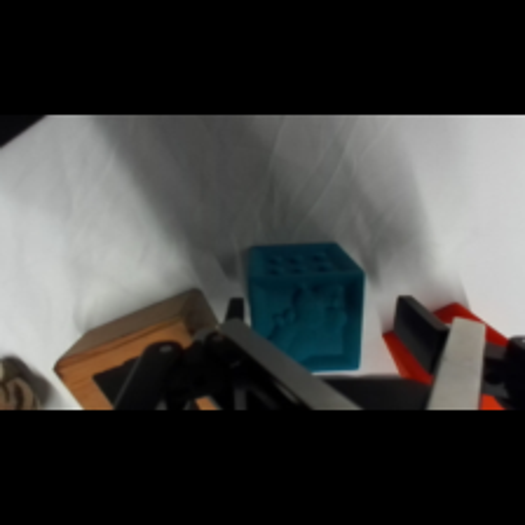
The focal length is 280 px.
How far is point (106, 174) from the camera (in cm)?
16.2
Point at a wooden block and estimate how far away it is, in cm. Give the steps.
Position in the image: (176, 319)
Edges: (73, 391), (198, 292)
Apparent span = √((198 - 73)² + (391 - 292)²) = 159 px
Real span ≈ 9.1 cm
Depth = focal length · real span / apparent span = 280 · 9.1 / 159 = 16.0 cm
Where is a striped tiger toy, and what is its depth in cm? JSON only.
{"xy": [15, 392], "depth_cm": 18.5}
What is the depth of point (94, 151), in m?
0.158
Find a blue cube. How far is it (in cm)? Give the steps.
Position in the image: (305, 298)
Edges: (251, 308), (362, 308)
Apparent span = 362 - 251 = 111 px
Real span ≈ 5.3 cm
Depth = focal length · real span / apparent span = 280 · 5.3 / 111 = 13.4 cm
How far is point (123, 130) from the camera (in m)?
0.155
